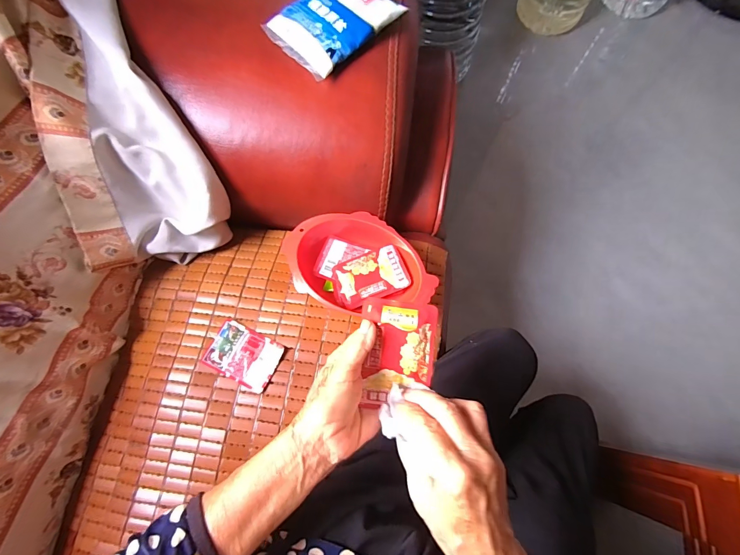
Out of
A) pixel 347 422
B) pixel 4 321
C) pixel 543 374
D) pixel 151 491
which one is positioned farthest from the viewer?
pixel 543 374

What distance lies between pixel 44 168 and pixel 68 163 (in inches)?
1.08

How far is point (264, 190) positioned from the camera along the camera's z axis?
55.3 cm

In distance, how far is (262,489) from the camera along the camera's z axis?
278 millimetres

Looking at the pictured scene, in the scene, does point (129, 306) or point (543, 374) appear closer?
point (129, 306)

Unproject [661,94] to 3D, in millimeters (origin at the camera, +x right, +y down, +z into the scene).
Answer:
(1176, -740, 1460)

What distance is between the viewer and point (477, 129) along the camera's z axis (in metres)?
1.642

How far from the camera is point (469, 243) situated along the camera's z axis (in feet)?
3.309

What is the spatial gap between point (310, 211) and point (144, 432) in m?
0.383

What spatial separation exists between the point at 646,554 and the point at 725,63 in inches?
65.37

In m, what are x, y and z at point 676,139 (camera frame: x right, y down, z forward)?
(1.096, -0.495, 1.291)

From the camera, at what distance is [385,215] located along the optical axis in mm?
547

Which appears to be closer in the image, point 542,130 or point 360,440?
point 360,440

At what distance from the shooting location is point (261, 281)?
55.4 centimetres

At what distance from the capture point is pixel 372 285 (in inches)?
20.48

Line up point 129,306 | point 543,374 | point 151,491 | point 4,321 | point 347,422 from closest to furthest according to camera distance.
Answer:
1. point 347,422
2. point 4,321
3. point 151,491
4. point 129,306
5. point 543,374

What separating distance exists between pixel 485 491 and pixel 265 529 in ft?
0.559

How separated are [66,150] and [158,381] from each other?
0.323 m

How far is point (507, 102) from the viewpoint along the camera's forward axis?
1511 mm

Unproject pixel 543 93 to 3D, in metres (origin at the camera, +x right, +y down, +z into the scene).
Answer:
(0.670, -0.710, 1.393)

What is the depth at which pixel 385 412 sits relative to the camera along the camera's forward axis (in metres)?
0.314

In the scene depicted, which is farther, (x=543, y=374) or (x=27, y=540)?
(x=543, y=374)

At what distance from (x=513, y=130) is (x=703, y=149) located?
67.0 cm
